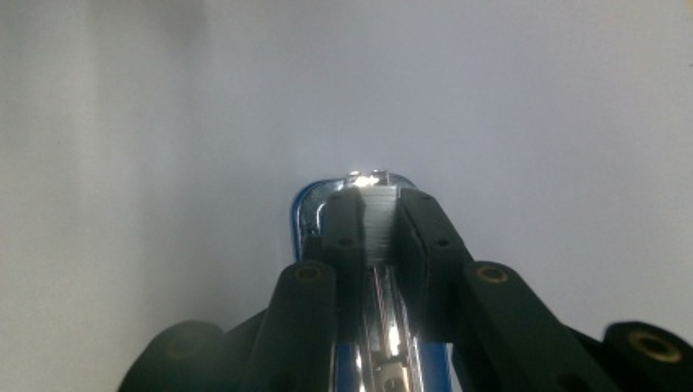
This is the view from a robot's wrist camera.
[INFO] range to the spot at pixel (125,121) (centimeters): 16.4
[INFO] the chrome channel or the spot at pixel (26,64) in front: chrome channel
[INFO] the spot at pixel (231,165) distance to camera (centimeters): 16.3
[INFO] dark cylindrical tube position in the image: not in frame
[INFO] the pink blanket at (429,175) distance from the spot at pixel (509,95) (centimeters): not in view
